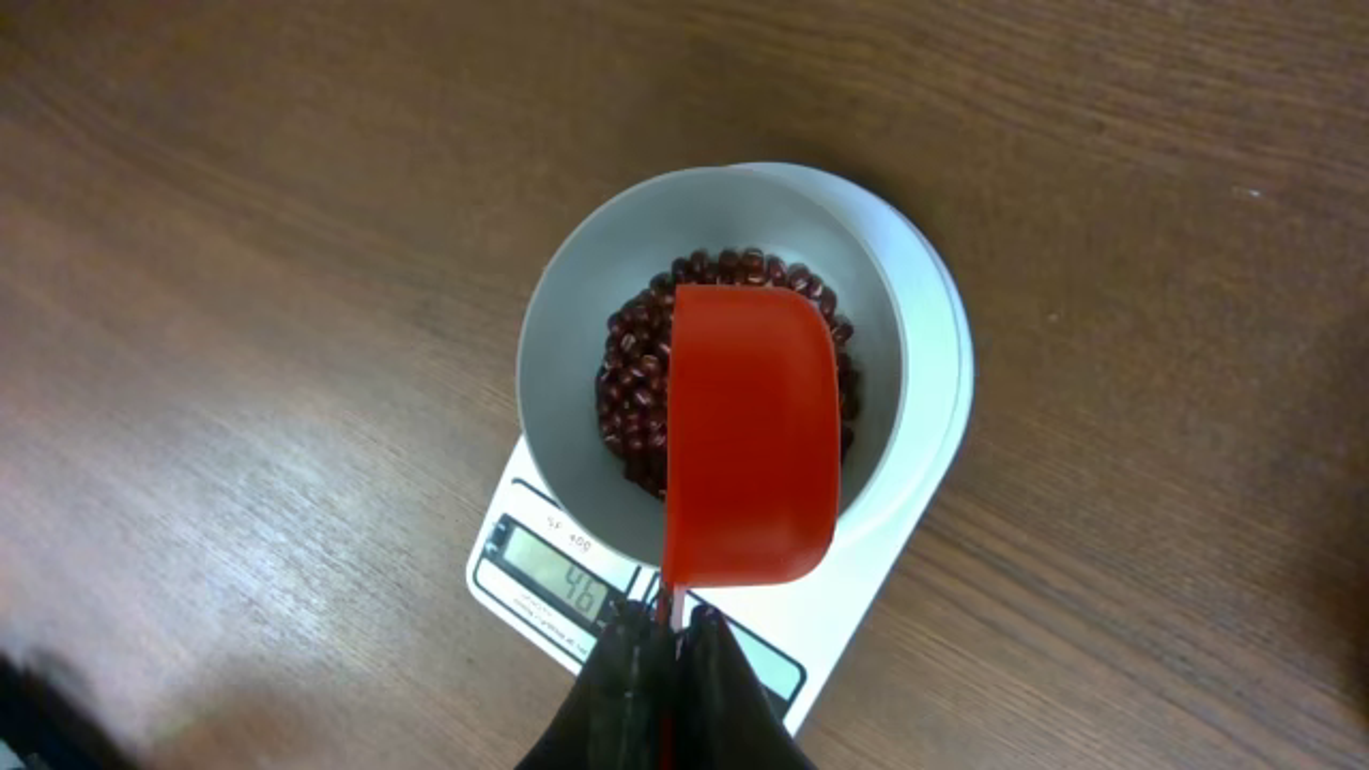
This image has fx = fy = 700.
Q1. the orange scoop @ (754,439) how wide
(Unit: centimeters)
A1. 2.4cm

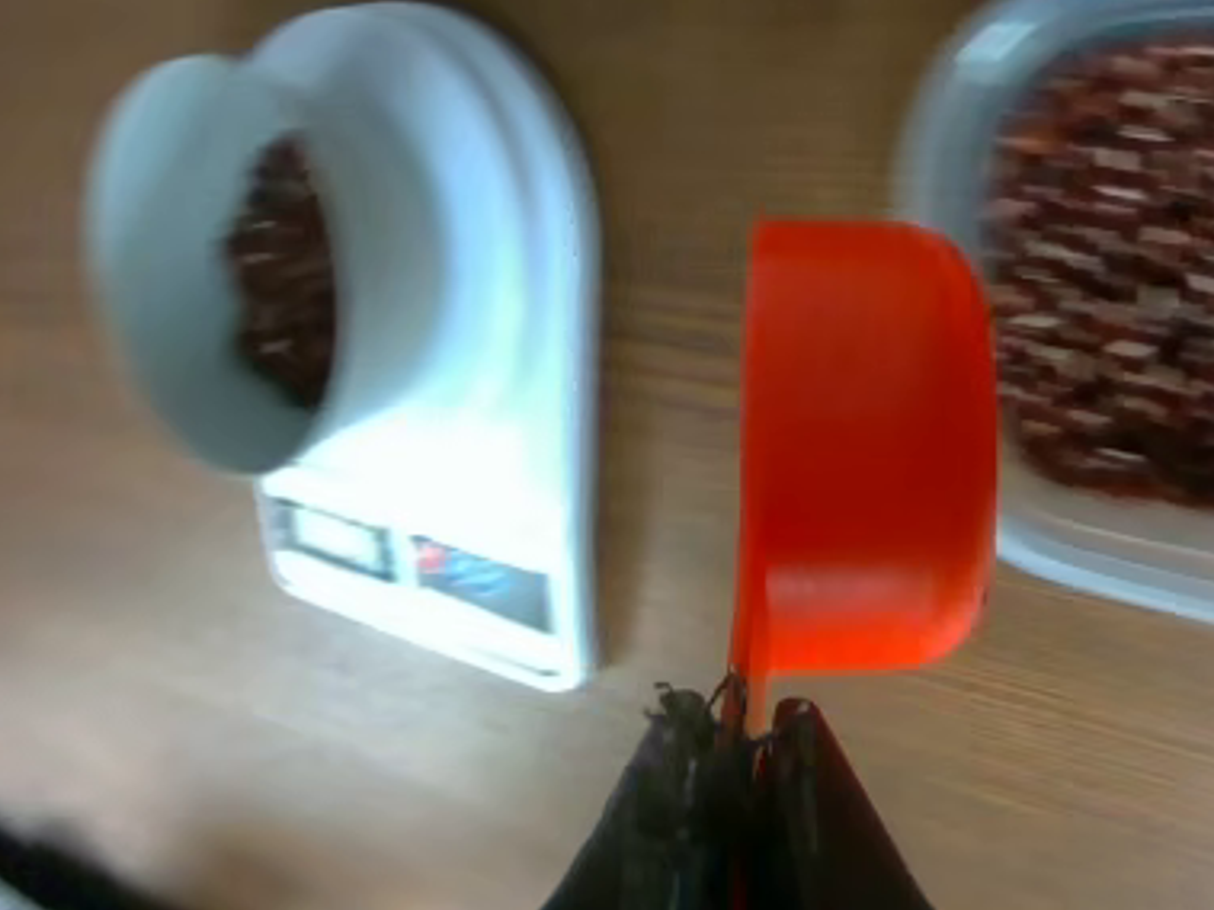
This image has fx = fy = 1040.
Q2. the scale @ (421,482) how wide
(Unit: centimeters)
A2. 15.1cm

